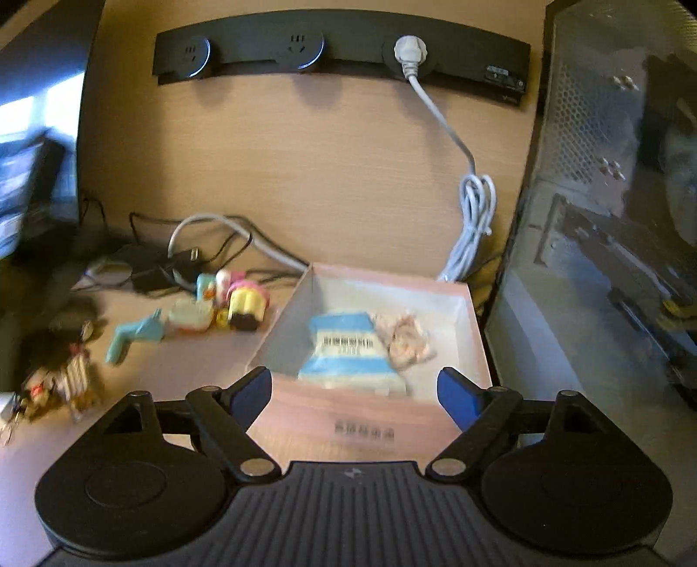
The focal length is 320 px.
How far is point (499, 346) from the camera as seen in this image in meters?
0.325

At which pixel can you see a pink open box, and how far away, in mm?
(451,334), 367 mm

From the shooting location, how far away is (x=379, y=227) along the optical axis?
0.420 m

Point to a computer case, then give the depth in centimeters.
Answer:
(610, 218), 16.8 centimeters

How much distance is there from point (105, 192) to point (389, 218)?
481 millimetres

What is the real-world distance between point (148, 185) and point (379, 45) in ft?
1.268

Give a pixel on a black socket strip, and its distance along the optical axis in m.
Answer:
[340, 48], 0.297 m

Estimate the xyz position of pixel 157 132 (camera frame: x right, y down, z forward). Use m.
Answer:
(-0.293, -0.236, 0.374)

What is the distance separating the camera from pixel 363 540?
39mm

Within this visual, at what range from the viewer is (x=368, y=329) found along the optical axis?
1.088 feet

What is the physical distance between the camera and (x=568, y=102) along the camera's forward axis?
204 mm

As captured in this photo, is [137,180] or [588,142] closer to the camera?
[588,142]

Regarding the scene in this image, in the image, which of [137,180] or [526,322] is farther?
[137,180]

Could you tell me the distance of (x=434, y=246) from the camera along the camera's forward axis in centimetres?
42.3

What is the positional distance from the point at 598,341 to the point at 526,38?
1.159 ft

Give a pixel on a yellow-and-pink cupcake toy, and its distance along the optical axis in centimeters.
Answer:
(246, 305), 35.4 centimeters

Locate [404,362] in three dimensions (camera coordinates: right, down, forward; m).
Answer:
(0.047, 0.069, 0.322)

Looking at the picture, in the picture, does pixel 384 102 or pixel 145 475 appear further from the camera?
pixel 384 102

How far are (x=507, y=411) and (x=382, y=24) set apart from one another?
39.1 centimetres

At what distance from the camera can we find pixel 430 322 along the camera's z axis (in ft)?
1.249

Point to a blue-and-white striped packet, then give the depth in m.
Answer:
(349, 349), 0.303 m

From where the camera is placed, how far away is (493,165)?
1.176 feet
